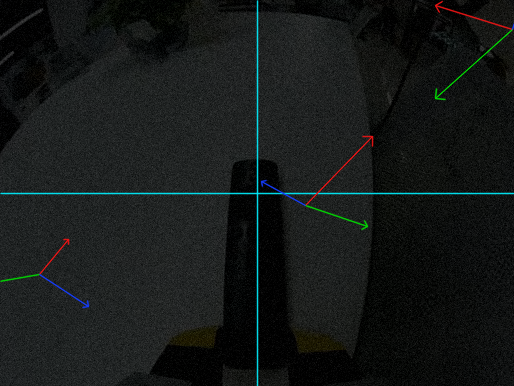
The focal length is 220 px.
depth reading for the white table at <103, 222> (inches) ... 6
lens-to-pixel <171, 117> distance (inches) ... 10
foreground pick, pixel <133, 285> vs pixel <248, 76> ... pixel <133, 285>
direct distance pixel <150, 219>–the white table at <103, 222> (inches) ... 2
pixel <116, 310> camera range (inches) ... 5
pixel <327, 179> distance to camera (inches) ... 7
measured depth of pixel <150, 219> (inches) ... 6
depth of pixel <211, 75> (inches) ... 13
